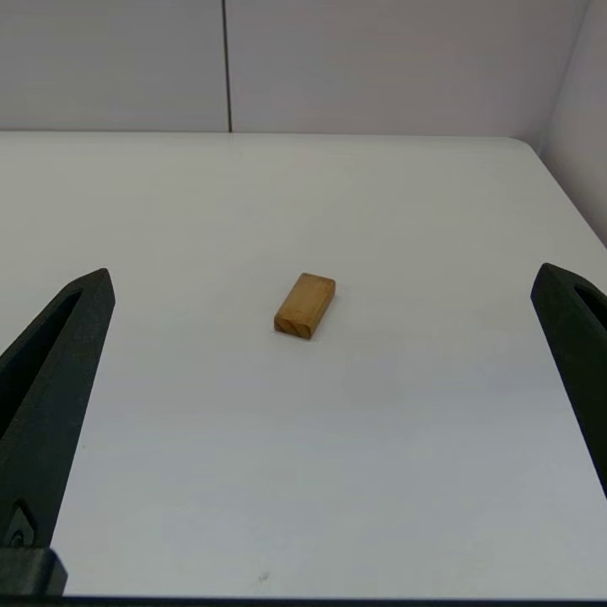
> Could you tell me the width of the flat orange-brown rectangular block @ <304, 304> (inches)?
The flat orange-brown rectangular block @ <304, 304> is approximately 1.2 in in width.
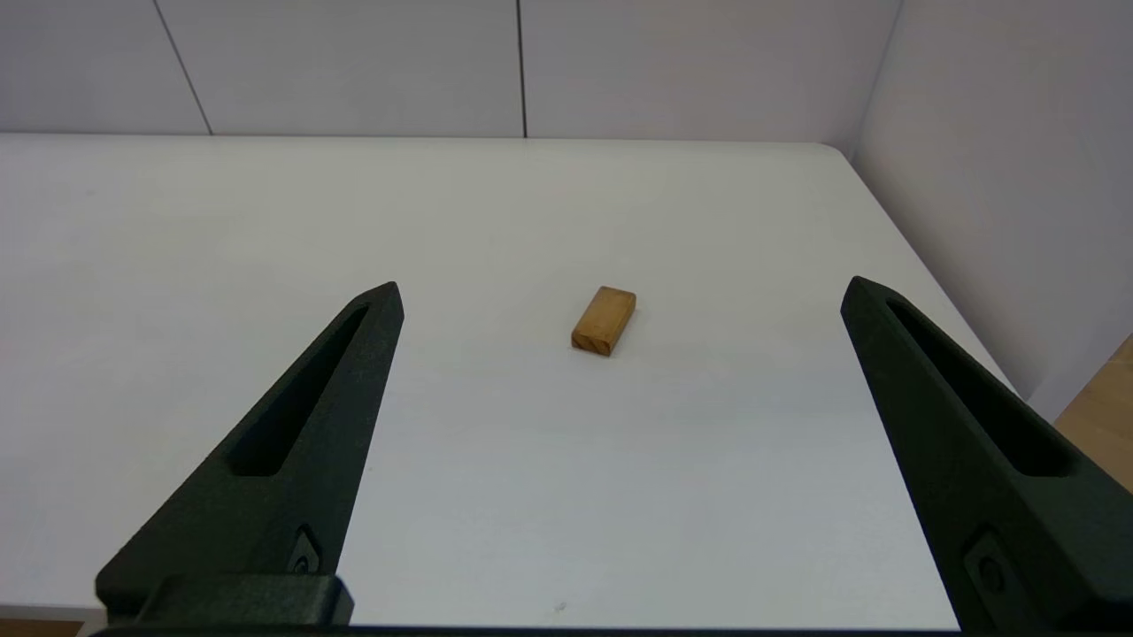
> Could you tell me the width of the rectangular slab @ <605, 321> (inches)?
The rectangular slab @ <605, 321> is approximately 1.2 in in width.
